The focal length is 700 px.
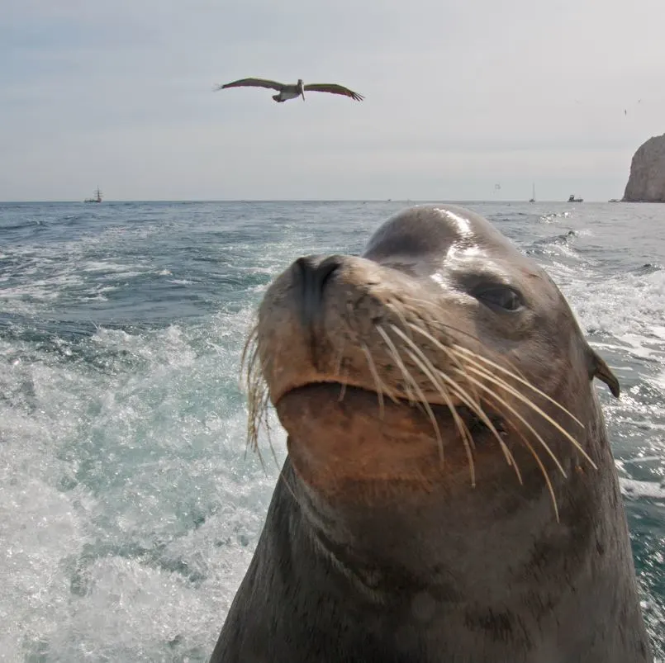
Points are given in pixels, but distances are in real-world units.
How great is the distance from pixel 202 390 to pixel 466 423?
5102 mm

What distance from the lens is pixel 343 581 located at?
178 cm

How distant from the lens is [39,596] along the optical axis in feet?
11.5

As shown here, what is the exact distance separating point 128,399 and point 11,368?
152cm

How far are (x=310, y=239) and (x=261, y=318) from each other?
20.2 m

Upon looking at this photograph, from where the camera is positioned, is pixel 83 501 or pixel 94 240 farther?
pixel 94 240

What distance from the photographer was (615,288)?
38.9ft

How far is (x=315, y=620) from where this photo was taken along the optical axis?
1821 mm

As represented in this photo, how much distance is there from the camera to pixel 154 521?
4.25 m

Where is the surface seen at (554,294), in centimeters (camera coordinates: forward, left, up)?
(207, -66, 11)

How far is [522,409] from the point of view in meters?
1.73

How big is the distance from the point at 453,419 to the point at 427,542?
0.34m

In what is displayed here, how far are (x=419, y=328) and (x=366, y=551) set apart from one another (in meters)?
0.59

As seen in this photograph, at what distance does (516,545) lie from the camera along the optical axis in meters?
1.74

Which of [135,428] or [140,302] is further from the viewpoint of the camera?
[140,302]

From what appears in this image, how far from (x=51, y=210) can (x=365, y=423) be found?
218ft

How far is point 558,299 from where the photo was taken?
2078mm

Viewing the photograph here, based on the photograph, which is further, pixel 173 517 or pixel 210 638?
pixel 173 517

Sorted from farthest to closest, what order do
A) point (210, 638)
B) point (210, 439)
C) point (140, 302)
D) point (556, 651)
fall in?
point (140, 302), point (210, 439), point (210, 638), point (556, 651)

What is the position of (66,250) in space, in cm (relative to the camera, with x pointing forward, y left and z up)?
(1861, 709, 216)

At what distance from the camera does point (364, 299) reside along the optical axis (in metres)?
1.43

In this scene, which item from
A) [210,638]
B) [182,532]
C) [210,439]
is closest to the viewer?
[210,638]

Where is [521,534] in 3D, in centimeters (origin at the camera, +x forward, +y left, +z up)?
(175, -47, -51)
